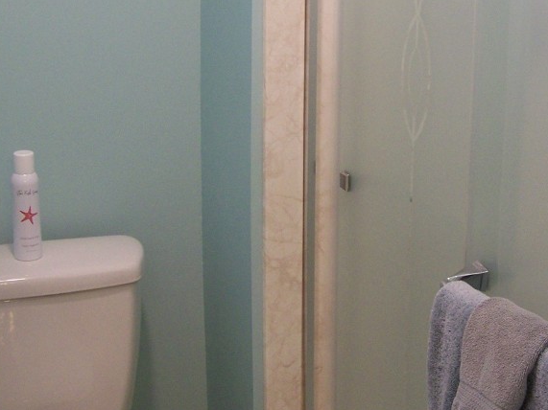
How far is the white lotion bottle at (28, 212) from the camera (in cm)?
188.5
